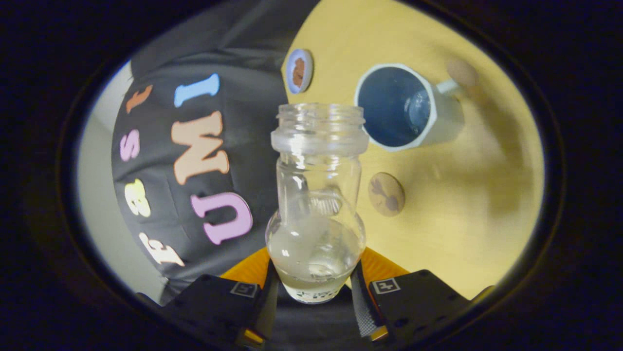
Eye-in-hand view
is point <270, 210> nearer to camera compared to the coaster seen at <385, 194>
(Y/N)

N.

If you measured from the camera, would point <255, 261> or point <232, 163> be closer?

point <255, 261>

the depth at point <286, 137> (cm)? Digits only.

6.4

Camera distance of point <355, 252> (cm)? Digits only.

8.6

